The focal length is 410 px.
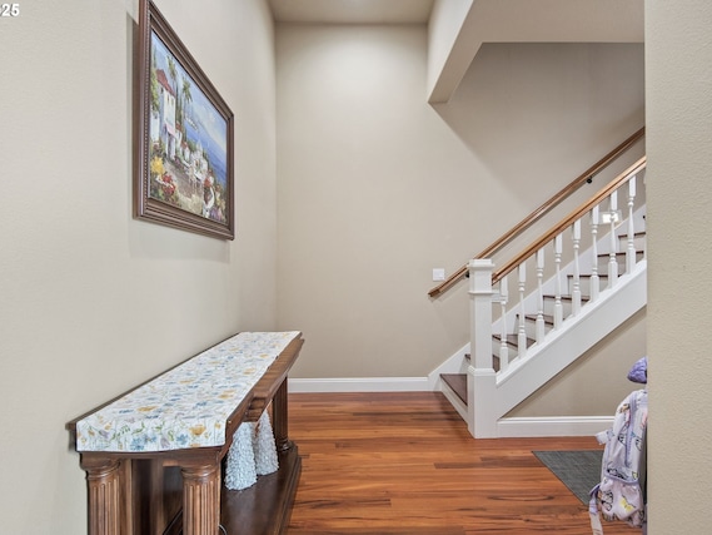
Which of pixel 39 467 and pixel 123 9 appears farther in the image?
pixel 123 9

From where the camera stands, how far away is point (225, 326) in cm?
213

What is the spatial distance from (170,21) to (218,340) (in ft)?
4.38

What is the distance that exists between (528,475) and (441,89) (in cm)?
290

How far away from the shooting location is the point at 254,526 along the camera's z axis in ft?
4.95

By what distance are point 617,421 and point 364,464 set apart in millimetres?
1339

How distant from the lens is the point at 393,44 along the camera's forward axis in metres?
3.73

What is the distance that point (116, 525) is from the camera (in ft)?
3.30

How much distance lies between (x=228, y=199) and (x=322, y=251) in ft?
5.30

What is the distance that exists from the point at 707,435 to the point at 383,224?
122 inches

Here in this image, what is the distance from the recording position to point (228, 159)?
7.14ft

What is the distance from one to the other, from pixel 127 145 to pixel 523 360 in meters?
2.49

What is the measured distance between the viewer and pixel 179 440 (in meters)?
0.94

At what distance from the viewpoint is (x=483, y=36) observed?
2.61 m

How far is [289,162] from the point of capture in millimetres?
3726

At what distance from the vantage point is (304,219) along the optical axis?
12.3 ft

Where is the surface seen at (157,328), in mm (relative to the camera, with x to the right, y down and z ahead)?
(-655, 202, 1374)

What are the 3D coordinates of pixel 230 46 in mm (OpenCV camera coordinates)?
(-695, -1224, 2313)

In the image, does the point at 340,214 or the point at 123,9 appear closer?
the point at 123,9

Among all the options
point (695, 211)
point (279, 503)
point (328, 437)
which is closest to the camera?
point (695, 211)

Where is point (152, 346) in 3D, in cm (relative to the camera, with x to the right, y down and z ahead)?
(-65, 25, 134)

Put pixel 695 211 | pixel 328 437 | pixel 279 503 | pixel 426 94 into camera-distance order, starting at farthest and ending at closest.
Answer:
pixel 426 94 → pixel 328 437 → pixel 279 503 → pixel 695 211

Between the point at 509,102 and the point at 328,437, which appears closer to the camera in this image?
the point at 328,437
